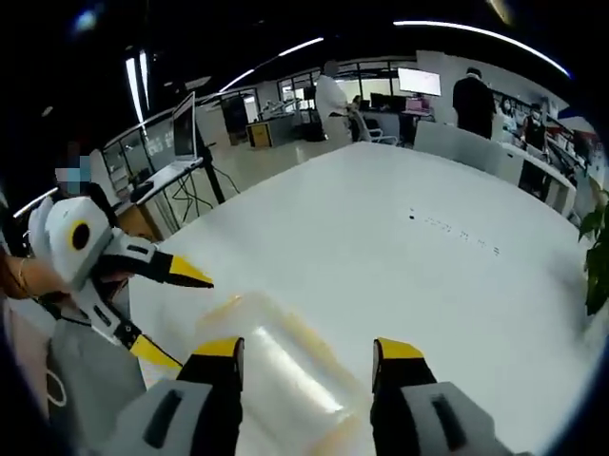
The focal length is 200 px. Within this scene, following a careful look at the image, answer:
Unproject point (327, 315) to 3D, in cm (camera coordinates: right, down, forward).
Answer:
(2.9, 9.8, 25.1)

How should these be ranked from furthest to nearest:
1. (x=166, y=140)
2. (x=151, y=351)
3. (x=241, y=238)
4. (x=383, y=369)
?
(x=166, y=140)
(x=241, y=238)
(x=151, y=351)
(x=383, y=369)

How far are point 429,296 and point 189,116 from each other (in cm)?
79.5

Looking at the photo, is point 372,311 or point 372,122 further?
point 372,122

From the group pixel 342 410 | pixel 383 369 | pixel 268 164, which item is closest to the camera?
pixel 383 369

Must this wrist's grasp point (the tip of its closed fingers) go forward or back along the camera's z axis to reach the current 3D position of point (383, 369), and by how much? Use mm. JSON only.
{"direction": "back", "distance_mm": 57}

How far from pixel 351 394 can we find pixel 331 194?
452 mm

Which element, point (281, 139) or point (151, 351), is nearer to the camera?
point (151, 351)

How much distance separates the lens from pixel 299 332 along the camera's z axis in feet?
0.778

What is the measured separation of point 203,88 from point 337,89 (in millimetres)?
4924

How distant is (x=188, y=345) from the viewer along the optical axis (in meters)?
0.228

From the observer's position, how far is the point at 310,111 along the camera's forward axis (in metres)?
3.934

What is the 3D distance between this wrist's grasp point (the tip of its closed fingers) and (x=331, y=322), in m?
0.127

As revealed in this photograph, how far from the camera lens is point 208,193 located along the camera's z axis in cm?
243.2

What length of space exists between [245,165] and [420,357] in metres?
3.585

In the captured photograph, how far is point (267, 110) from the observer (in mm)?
4221

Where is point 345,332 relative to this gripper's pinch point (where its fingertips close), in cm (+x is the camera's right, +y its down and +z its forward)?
(3.9, 5.9, 10.0)

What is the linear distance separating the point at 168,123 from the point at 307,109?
3.732 m

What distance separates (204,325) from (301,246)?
0.218 m

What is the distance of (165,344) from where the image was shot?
22.8 cm

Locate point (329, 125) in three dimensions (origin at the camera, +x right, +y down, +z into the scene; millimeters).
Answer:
(228, -1110, 1669)

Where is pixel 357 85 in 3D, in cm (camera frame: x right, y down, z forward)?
(119.9, -364.3, 349.1)

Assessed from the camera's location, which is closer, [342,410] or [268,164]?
[342,410]

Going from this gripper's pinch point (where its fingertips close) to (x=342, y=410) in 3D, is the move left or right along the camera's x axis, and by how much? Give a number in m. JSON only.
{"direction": "right", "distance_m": 0.027}

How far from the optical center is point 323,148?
131.15 inches

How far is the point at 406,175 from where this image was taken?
56.9cm

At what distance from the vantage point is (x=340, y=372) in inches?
7.43
